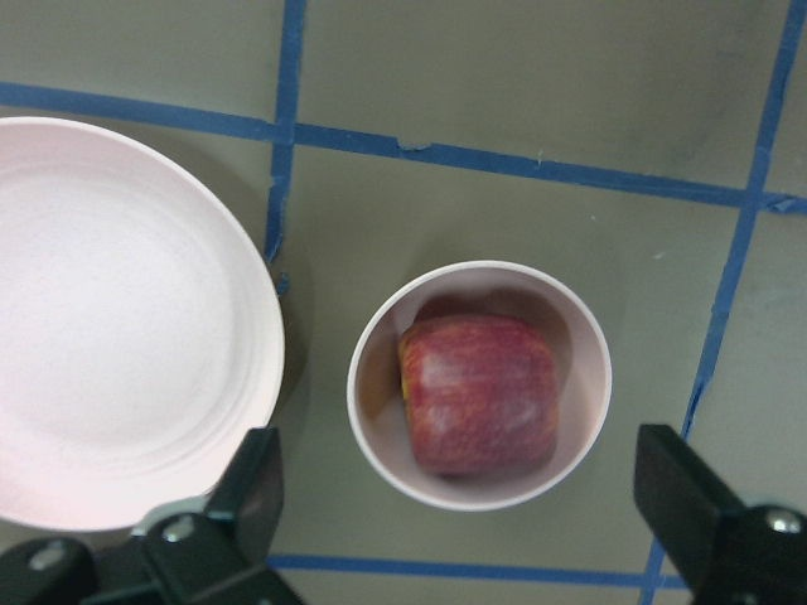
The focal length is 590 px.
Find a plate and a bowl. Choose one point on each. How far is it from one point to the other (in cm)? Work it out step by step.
Plate: at (141, 324), depth ≈ 28.7 cm
Bowl: at (472, 286), depth ≈ 28.1 cm
Difference in the image plane ≈ 16.1 cm
Depth difference = 28.7 - 28.1 = 0.6 cm
Straight-line distance = sqrt(difference in the image plane^2 + depth difference^2) = sqrt(16.1^2 + 0.6^2) = 16.1 cm
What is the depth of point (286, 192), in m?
0.283
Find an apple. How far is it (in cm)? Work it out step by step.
Location: (477, 372)
Opposite edges: (471, 314), (489, 470)
Apparent size = sqrt((489 - 471)^2 + (470 - 314)^2) = 157 px
Physical size ≈ 6.8 cm
Distance = focal length * physical size / apparent size = 590 * 6.8 / 157 = 25.6 cm
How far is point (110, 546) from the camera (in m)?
0.315
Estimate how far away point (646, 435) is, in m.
0.138
